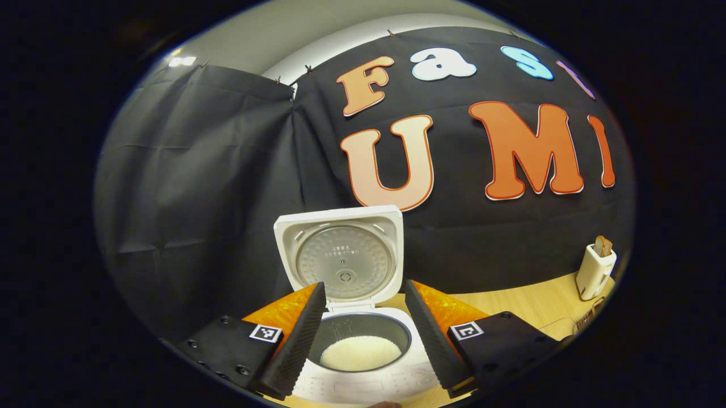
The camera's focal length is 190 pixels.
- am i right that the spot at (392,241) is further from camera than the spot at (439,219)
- Nope
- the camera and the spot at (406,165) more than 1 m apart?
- Nope
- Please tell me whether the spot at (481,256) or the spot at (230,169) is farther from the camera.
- Looks like the spot at (230,169).
